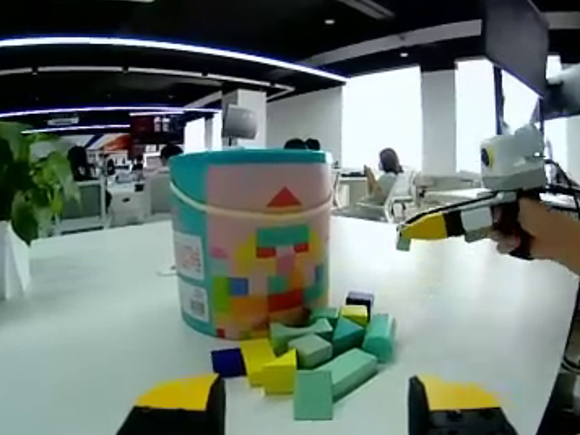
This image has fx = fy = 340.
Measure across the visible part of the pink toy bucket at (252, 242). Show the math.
Actual size ≈ 17.3 cm
Edge pixels: (174, 242), (328, 242)
Apparent size = 328 − 174 = 154 px
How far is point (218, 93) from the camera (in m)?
5.983
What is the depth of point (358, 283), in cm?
54.4
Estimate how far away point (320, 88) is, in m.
5.850
